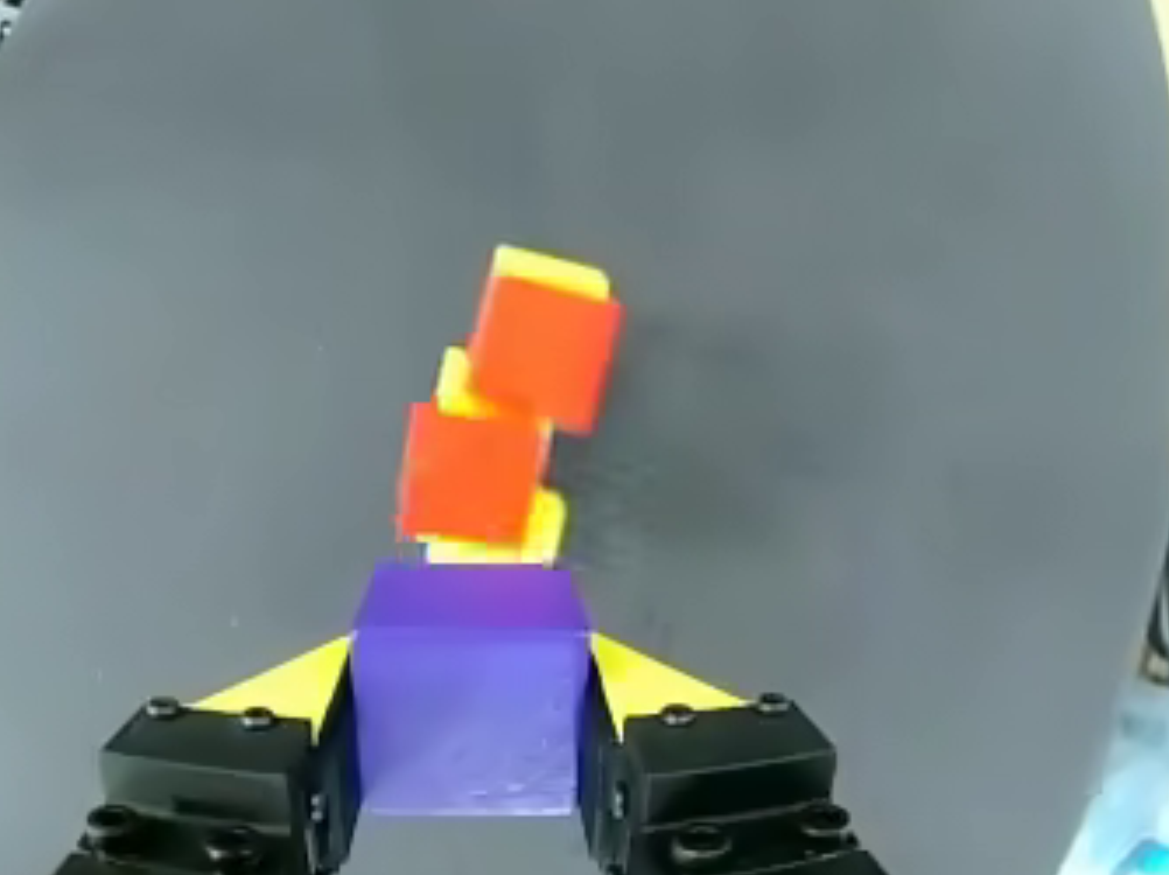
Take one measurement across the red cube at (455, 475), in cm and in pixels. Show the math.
Actual size ~ 2.9 cm
Opposite edges: (405, 469), (537, 486)
Size in pixels = sqrt((537 - 405)**2 + (486 - 469)**2) = 133 px
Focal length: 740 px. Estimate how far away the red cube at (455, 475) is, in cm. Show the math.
Depth = focal length * actual size / size in pixels = 740 * 2.9 / 133 = 16.1 cm
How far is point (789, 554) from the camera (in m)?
0.280
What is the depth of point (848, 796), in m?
0.270
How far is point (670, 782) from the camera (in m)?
0.065
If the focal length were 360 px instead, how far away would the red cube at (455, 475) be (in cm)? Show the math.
Depth = focal length * actual size / size in pixels = 360 * 2.9 / 133 = 7.8 cm
